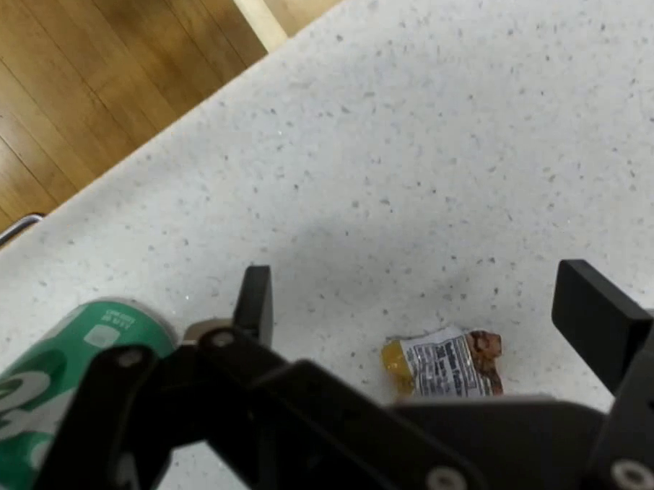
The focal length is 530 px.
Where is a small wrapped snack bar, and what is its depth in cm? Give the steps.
Pixel: (444, 365)
Endpoints: (382, 362), (495, 362)
Apparent size = 495 - 382 = 113 px
True size ≈ 4.7 cm
Distance = focal length · true size / apparent size = 530 · 4.7 / 113 = 22.0 cm
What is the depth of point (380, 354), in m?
0.24
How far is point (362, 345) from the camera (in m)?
0.24
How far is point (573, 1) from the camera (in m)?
0.19
